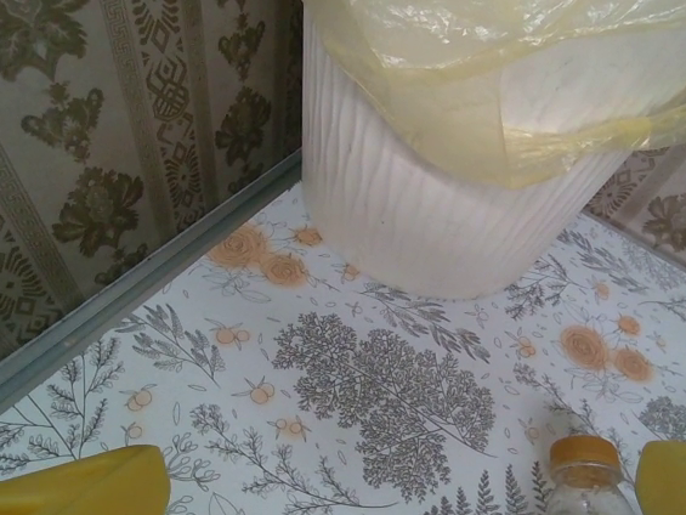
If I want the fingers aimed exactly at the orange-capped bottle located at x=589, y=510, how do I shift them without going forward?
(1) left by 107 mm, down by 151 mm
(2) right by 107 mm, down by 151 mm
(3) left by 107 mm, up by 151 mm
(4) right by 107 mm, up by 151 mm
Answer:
2
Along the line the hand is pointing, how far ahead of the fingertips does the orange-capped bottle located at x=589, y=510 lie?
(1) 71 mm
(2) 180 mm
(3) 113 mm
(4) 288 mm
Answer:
3
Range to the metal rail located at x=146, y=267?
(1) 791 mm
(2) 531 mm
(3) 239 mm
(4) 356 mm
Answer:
4
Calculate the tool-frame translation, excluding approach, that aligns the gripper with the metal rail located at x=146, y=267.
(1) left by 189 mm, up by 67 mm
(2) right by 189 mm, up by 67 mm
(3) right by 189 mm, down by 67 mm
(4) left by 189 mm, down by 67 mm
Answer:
4
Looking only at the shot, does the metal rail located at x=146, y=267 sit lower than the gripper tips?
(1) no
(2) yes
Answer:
1
